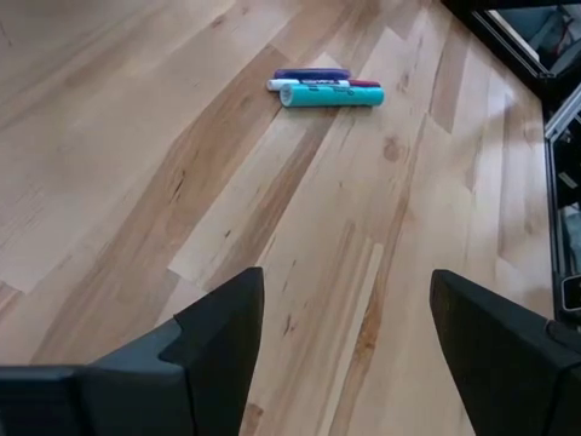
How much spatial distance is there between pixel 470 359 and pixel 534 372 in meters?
0.021

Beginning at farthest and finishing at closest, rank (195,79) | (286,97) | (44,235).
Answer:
(286,97)
(195,79)
(44,235)

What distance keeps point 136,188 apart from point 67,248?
0.169ft

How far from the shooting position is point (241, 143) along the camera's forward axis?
295mm

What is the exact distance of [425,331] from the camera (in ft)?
1.000

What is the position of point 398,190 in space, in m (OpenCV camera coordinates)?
(0.102, -0.026, 0.365)

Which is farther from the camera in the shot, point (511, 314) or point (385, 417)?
point (385, 417)

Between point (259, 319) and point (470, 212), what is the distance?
370mm

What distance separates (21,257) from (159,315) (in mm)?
71

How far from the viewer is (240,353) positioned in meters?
0.083

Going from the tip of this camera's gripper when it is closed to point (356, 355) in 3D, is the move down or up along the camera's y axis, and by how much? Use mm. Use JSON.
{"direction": "down", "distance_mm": 74}

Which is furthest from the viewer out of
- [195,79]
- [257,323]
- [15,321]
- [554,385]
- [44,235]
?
[195,79]

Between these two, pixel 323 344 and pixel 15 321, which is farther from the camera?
pixel 323 344

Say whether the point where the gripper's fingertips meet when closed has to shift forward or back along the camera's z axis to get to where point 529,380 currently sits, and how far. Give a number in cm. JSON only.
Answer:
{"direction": "back", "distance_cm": 4.5}

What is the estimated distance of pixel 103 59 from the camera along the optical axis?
26.8 centimetres

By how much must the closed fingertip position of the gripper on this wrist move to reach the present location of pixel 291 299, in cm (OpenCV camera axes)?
(-1.7, 3.4, 15.0)

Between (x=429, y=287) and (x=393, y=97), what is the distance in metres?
0.219

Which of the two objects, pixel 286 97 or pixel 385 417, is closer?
pixel 385 417

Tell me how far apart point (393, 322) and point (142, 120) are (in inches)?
8.97

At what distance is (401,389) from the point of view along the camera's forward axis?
0.886 ft

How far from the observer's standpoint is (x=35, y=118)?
0.755 ft

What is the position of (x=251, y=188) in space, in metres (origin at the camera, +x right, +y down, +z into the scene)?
(-0.027, -0.021, 0.282)

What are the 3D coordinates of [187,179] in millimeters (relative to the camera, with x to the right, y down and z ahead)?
(-66, -25, 260)

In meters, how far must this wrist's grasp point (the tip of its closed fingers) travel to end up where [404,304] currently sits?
0.217

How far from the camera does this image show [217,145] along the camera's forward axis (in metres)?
0.283

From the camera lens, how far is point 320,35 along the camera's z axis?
409 mm

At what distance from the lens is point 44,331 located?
189 millimetres
